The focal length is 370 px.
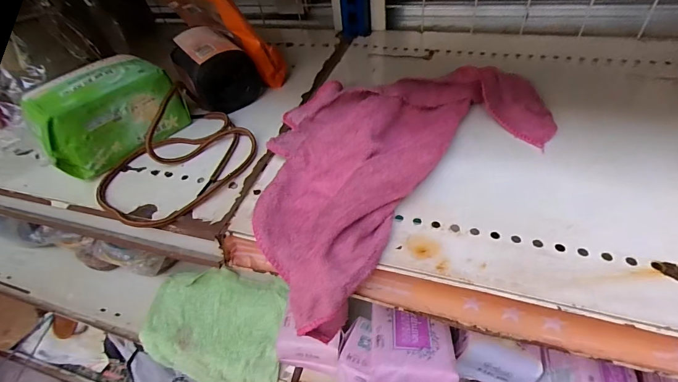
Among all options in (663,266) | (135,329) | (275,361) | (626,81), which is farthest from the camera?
(135,329)

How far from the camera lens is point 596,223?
0.23 m

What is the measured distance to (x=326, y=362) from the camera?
0.43 m

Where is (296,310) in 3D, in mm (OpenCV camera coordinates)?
(-28, 80, 245)

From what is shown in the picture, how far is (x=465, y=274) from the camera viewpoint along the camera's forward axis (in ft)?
0.71

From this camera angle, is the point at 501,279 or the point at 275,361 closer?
the point at 501,279

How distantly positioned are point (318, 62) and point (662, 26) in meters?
0.40

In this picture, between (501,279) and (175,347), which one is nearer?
(501,279)

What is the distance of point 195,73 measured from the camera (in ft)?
1.12

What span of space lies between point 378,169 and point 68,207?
10.38 inches

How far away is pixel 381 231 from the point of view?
0.23m

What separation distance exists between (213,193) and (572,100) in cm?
32.9

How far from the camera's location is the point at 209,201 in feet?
0.94

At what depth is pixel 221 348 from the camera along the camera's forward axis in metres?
0.50

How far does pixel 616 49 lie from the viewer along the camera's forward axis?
0.39m

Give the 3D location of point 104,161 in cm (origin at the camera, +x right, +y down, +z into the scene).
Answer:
(-20.9, -2.7, 32.5)

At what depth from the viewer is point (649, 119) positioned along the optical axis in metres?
0.30

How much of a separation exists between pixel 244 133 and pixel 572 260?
0.28 m

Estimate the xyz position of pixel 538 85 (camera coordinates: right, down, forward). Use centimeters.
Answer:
(19.5, -10.3, 35.7)

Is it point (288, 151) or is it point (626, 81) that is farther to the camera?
point (626, 81)

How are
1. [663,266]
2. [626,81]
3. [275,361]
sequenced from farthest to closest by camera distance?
[275,361] > [626,81] > [663,266]

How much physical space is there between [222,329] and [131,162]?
292 mm

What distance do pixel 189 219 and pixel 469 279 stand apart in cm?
20.3
